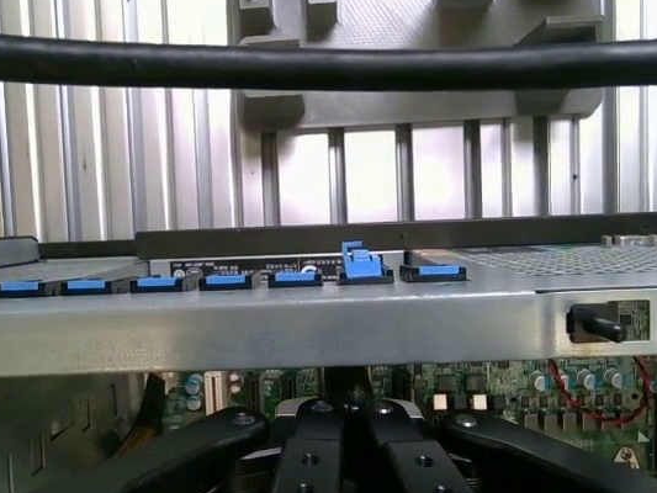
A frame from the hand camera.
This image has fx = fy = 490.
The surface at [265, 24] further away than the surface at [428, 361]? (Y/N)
Y

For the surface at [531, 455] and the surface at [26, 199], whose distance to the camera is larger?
The surface at [26, 199]

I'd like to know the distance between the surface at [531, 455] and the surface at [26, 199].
294 mm

